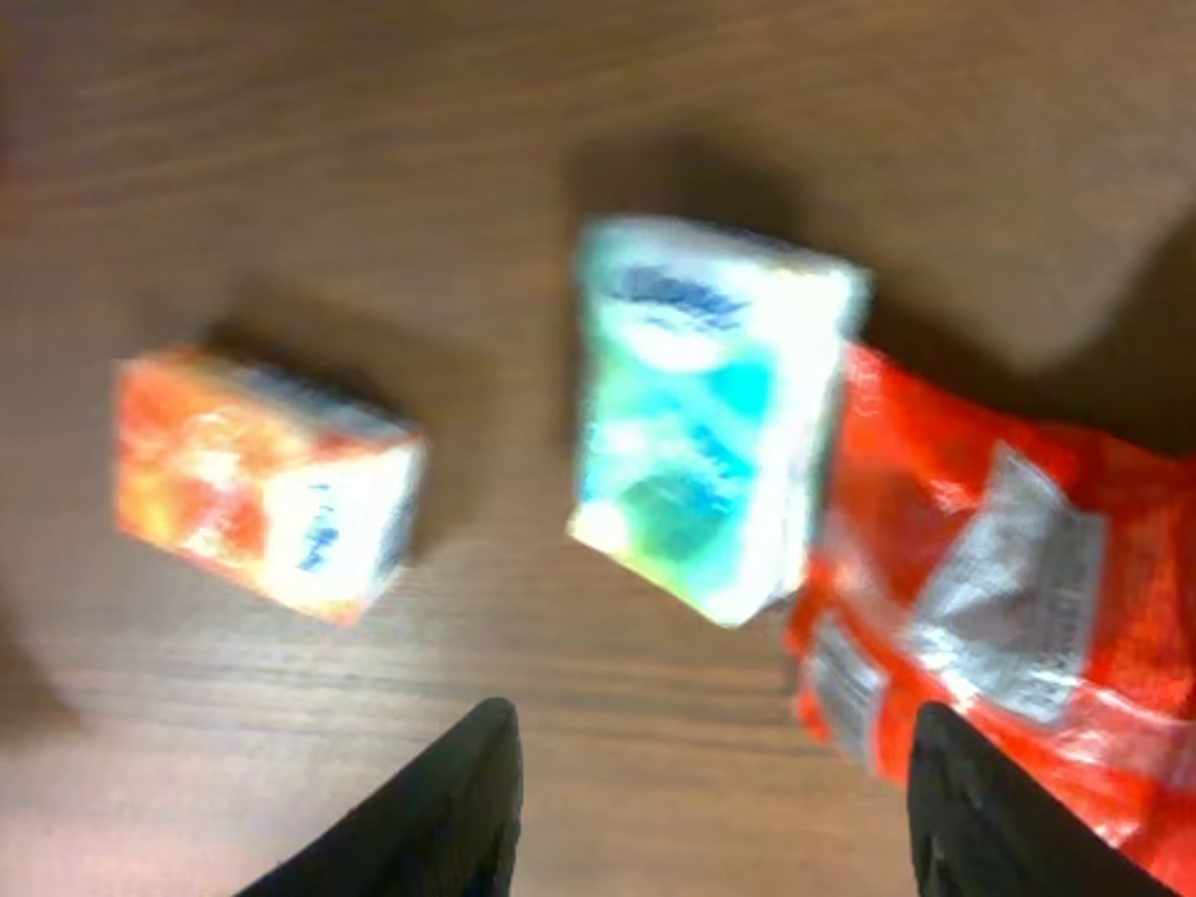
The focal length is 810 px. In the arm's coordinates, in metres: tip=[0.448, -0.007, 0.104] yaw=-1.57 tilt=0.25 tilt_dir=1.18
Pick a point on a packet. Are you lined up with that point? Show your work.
Packet: at (676, 464)
Going straight down, the gripper lands at: (818, 440)
Gap right in the image ≈ -0.025 m
Gap up in the image ≈ 0.006 m, after correcting for the viewing angle (in raw pixels, the point is below the landing spot)
Image right, in the arm's axes = (cos(yaw), sin(yaw)) = (cos(-1.57), sin(-1.57)) = (0.001, -1.000)
Image up, in the arm's axes = (-sin(yaw), cos(yaw)) = (1.000, 0.001)
Move = gap right · image right + gap up · image up = -0.025 · (0.001, -1.000) + 0.006 · (1.000, 0.001) = (0.006, 0.025) m
Goal = tip + move = (0.448, -0.007) + (0.006, 0.025) = (0.454, 0.018) m
Distance to move = √(0.006² + 0.025²) = 0.026 m
Lined up (within 0.02 m)? 0.026 ≥ 0.02, so no
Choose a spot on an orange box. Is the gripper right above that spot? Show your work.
Orange box: at (265, 472)
Going straight down, the gripper lands at: (818, 440)
Gap right in the image ≈ -0.137 m
Gap up in the image ≈ -0.010 m
Image right, in the arm's axes = (cos(yaw), sin(yaw)) = (cos(-1.57), sin(-1.57)) = (0.001, -1.000)
Image up, in the arm's axes = (-sin(yaw), cos(yaw)) = (1.000, 0.001)
Move = gap right · image right + gap up · image up = -0.137 · (0.001, -1.000) + (-0.010) · (1.000, 0.001) = (-0.010, 0.137) m
Goal = tip + move = (0.448, -0.007) + (-0.010, 0.137) = (0.438, 0.130) m
Distance to move = √((-0.010)² + 0.137²) = 0.137 m
Lined up (within 0.02 m)? 0.137 ≥ 0.02, so no
